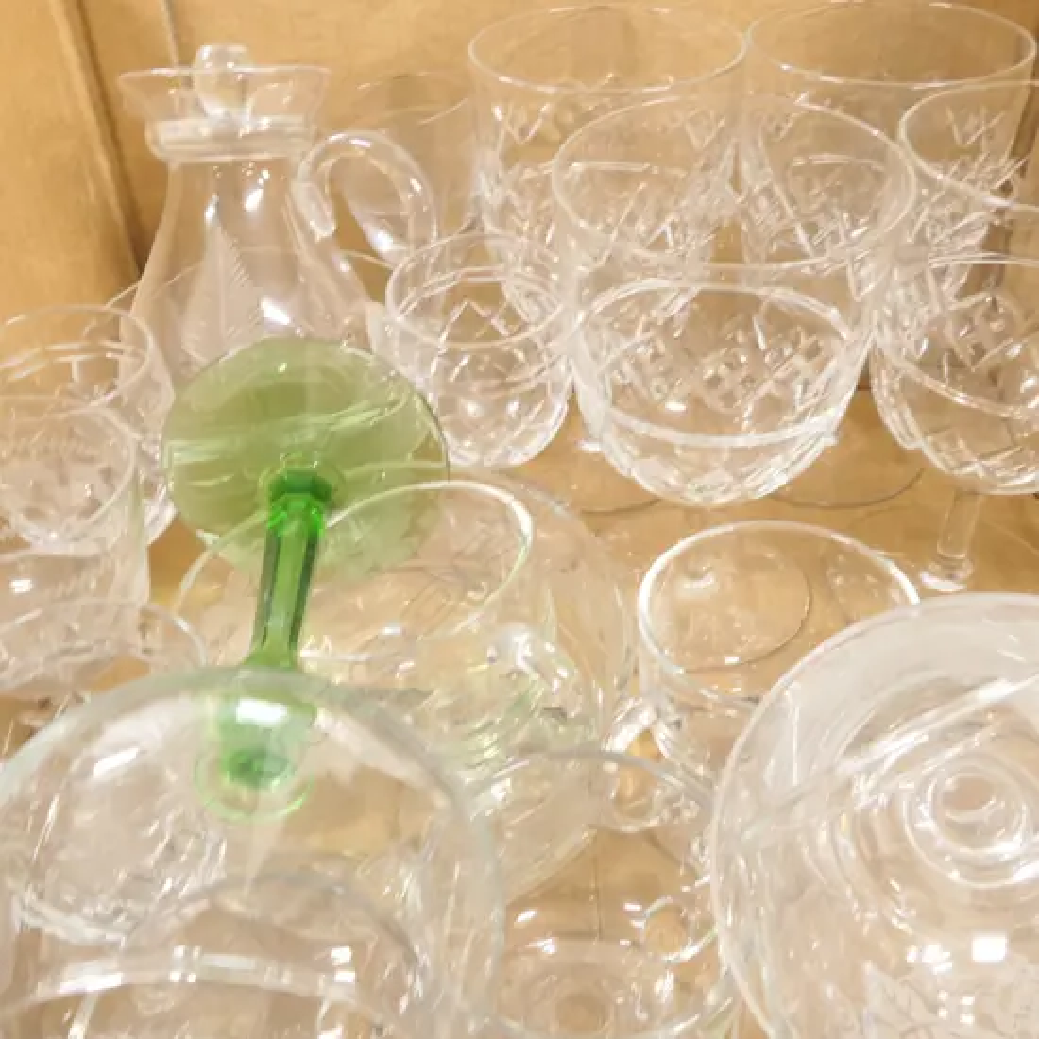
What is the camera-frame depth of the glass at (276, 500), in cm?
24.2
